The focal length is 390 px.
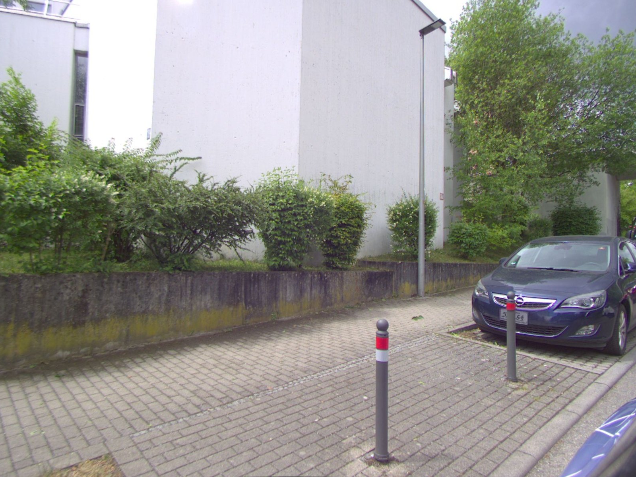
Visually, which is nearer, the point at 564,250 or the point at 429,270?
the point at 564,250

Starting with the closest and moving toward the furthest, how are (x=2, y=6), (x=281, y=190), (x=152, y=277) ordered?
(x=2, y=6) → (x=152, y=277) → (x=281, y=190)

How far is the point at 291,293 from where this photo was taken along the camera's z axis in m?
6.80

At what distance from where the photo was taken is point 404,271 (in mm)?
8971

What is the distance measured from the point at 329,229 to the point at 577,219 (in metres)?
16.3

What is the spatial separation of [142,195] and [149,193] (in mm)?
126

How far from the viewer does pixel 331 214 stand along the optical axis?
25.3 feet

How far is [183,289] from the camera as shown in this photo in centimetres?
536

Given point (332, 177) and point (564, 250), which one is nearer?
point (564, 250)

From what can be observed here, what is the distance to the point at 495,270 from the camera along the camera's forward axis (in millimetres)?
6221

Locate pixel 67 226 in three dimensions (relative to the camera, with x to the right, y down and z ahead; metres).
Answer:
(-2.91, -0.14, 4.40)

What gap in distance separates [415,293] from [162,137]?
20.7ft

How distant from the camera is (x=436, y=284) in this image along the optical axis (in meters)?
9.85

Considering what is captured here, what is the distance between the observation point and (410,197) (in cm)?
973

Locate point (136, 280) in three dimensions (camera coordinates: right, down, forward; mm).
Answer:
(-2316, 518, 4897)

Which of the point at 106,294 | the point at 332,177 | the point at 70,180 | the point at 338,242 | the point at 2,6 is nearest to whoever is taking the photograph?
the point at 2,6

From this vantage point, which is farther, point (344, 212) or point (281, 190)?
point (344, 212)

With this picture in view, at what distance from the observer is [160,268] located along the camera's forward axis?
5270 mm

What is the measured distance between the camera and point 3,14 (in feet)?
3.25

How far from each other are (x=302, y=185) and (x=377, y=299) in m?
3.09

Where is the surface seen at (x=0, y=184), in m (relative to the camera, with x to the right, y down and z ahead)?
(-3.28, -0.54, 3.86)

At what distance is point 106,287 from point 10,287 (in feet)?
3.16

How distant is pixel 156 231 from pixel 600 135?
692 inches
